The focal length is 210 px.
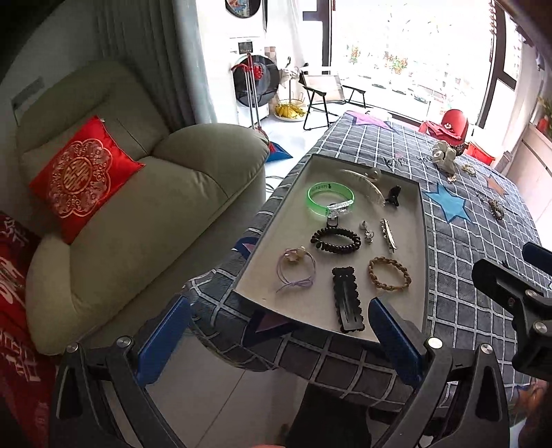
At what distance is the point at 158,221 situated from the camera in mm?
472

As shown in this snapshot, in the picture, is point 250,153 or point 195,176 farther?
point 250,153

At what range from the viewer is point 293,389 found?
0.606 m

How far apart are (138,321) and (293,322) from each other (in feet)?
1.789

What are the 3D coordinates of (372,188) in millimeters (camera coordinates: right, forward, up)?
(151, 314, 76)

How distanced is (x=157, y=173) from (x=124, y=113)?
46.0 cm

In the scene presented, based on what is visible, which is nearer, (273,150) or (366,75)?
(273,150)

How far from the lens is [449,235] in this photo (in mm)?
284

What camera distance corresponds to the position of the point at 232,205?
2.078 ft

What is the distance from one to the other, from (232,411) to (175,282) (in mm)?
506

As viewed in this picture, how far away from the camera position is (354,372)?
0.179 metres

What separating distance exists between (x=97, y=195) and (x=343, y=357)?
2.675 ft

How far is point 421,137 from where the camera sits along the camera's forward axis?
1.777ft

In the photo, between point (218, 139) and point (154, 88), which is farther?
point (154, 88)

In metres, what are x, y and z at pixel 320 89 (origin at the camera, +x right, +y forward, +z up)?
(0.355, 1.454, 1.232)

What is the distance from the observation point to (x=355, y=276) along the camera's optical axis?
0.249 meters

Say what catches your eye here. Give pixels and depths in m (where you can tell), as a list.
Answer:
- black coil tie (335, 239)
- shallow grey tray (423, 241): 0.247 m
- purple tie (295, 268)
- braided band (388, 274)
- silver clip (388, 233): 0.278 m
- folding chair (326, 93)

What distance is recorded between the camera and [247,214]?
70.3cm
